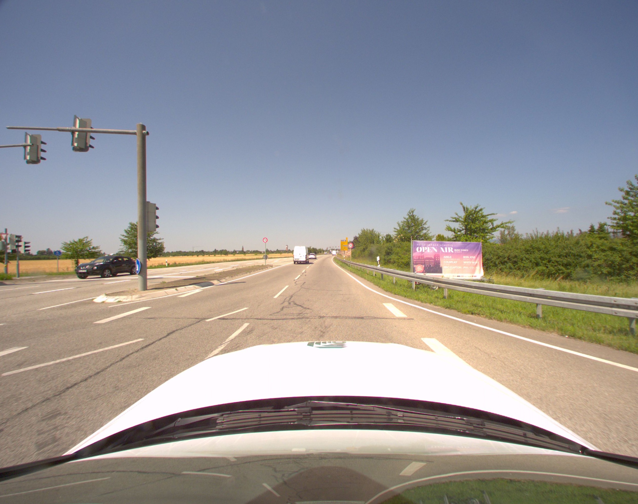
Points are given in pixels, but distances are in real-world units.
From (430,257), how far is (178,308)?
403 inches

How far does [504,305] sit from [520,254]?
1220 cm

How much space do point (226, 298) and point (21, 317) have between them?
475cm

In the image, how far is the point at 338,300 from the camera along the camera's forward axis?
7746mm

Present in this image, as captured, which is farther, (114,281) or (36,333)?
(114,281)

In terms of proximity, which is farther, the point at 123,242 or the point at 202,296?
the point at 123,242

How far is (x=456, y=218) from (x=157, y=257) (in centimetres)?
4390

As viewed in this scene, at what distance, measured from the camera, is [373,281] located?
12.4 meters

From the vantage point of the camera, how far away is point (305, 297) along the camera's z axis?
8243mm

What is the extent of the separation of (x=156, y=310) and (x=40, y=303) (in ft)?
15.4

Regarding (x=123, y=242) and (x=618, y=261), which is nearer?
(x=618, y=261)

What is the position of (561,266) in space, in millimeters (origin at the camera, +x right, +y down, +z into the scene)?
(13538, 877, 13570)

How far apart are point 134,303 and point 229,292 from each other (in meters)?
2.93

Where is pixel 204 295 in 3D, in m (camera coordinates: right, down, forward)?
(-4.38, 1.64, 8.81)

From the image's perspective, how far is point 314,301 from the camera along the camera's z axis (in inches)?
302

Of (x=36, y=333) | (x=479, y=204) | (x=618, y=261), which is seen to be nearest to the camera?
(x=36, y=333)

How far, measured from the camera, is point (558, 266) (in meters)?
13.7

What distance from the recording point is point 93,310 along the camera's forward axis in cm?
660

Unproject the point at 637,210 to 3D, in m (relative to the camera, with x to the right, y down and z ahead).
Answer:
(17.00, -2.15, 12.92)

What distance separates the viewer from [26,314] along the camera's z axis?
20.5ft

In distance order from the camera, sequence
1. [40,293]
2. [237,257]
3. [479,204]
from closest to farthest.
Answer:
1. [40,293]
2. [479,204]
3. [237,257]

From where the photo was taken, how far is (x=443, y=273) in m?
11.1

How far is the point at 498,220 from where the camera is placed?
20318 mm
